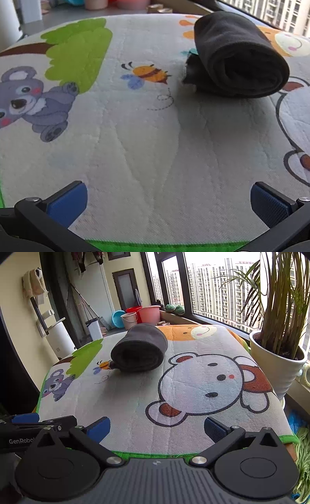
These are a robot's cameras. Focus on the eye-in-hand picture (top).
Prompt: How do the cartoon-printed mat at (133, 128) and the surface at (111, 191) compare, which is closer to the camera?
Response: The surface at (111, 191), by the look of it.

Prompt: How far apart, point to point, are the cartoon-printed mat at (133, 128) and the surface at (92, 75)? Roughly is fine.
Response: 13 centimeters or so.

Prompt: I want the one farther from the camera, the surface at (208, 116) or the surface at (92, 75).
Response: That would be the surface at (92, 75).

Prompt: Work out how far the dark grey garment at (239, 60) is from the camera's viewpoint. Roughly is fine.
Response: That's 28 centimeters.

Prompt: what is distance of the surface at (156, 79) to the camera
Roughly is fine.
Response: Looks like 35 centimeters.

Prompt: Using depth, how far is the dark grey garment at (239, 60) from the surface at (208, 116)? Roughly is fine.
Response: Just about 8 centimeters.

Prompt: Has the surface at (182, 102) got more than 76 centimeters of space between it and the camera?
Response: no

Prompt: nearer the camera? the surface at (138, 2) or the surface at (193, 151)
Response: The surface at (193, 151), I think.

